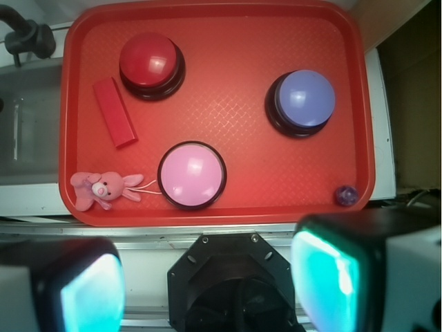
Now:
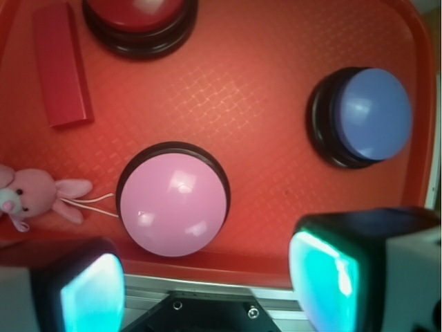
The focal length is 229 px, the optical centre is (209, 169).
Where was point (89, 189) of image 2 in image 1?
[142, 179]
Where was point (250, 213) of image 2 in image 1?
[242, 178]
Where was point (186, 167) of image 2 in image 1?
[194, 151]
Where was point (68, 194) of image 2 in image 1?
[130, 184]
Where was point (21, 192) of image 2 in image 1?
[106, 183]
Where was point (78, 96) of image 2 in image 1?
[128, 127]
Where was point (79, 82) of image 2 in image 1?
[127, 119]
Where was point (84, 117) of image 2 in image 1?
[133, 138]
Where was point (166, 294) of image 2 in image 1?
[198, 235]
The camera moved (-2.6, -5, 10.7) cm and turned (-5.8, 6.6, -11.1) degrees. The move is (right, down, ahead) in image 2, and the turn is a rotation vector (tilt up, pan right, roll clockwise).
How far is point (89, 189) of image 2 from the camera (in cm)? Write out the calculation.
Match in image 1: (142, 179)
Lens distortion: small
Without the rotation = (142, 179) rotated by (5.8, -6.6, 11.1) degrees = (114, 140)
Shift in y = 140 - 189 = -49 px
Pixels from centre = 140 - 169 = -29 px
Depth = (focal length * move down - pixels from centre * move ahead) / shift = (229 * (-5) - (-29) * 10.7) / (-49) = (-1145 - (-310.3)) / (-49) = -834.7 / (-49) = 17.0 cm
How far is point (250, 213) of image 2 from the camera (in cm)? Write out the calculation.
Match in image 1: (242, 178)
Lens distortion: small
Without the rotation = (242, 178) rotated by (5.8, -6.6, 11.1) degrees = (215, 159)
Shift in y = 159 - 213 = -54 px
Pixels from centre = 159 - 169 = -10 px
Depth = (focal length * move down - pixels from centre * move ahead) / shift = (229 * (-5) - (-10) * 10.7) / (-54) = (-1145 - (-107)) / (-54) = -1038 / (-54) = 19.2 cm
